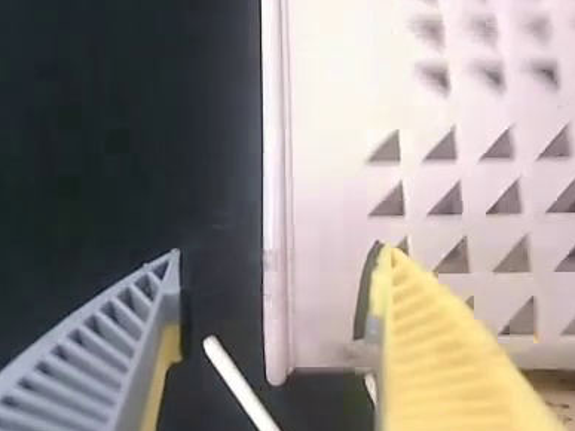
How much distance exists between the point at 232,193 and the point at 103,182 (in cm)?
5.2

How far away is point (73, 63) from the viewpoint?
282 millimetres

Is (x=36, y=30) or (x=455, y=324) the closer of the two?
(x=455, y=324)

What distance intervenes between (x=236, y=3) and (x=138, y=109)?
66 mm

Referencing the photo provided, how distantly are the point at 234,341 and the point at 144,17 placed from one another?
14.5 cm

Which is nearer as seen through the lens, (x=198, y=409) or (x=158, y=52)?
(x=198, y=409)

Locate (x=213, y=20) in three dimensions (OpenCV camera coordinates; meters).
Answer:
(-0.032, -0.086, 0.290)

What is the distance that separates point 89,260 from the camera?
0.26m

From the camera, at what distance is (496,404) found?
0.312ft

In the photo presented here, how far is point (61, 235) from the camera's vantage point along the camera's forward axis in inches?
10.18

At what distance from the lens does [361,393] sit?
0.25 meters

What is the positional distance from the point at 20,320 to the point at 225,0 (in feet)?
0.52

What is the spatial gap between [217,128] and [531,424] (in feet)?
0.66

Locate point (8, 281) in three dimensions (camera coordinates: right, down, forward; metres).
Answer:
(-0.105, 0.025, 0.253)

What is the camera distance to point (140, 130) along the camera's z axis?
0.27m

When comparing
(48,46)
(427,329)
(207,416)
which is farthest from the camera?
(48,46)

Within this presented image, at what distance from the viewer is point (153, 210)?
10.35 inches

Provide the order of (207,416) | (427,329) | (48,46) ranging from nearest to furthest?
(427,329)
(207,416)
(48,46)

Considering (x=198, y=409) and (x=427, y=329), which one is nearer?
(x=427, y=329)

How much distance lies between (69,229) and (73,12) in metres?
0.10

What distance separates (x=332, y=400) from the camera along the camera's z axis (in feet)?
0.81

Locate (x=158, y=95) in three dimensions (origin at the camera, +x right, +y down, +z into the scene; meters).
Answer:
(-0.054, -0.050, 0.278)

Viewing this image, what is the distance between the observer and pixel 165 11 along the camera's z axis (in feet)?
0.95
